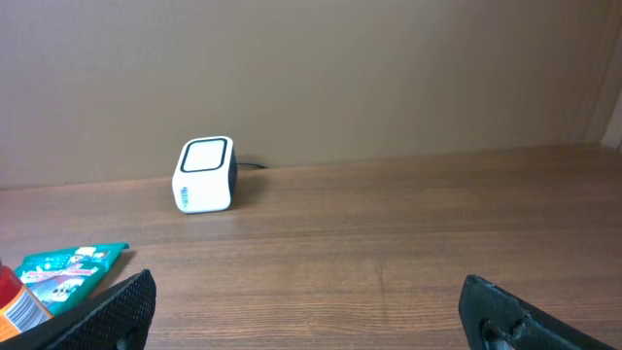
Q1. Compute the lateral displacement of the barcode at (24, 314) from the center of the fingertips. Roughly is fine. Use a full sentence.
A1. The left/right displacement of the barcode at (24, 314) relative to the tool tip is 19 cm to the left.

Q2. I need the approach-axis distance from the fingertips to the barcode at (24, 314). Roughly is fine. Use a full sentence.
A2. The gripper's remaining advance to be level with the barcode at (24, 314) is 8 cm.

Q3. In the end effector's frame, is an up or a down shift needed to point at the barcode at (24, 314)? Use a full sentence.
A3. To aim directly at the barcode at (24, 314), the end effector must shift, in its own frame, down.

